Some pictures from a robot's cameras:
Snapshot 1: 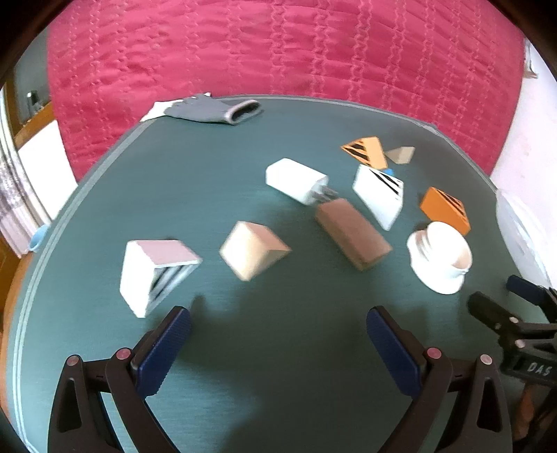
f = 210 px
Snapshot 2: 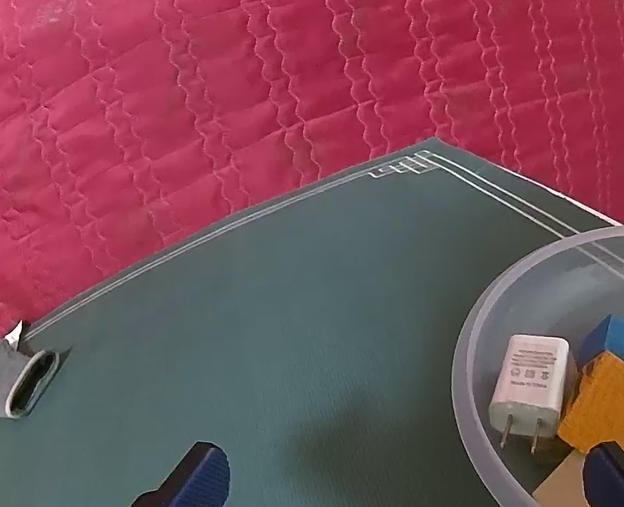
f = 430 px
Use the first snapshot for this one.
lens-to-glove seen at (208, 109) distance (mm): 295
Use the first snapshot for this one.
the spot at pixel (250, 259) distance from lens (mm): 132
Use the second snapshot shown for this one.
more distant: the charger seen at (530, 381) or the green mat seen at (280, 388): green mat
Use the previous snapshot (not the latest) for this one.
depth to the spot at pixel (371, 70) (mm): 371
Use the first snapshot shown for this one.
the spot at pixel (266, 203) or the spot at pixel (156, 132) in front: spot at pixel (266, 203)
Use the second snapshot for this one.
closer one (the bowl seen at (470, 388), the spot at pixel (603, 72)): bowl seen at (470, 388)
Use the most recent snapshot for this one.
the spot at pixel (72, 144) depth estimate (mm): 485
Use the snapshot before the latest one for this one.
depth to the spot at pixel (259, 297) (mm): 128
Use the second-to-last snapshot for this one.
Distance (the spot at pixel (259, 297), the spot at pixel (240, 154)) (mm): 173
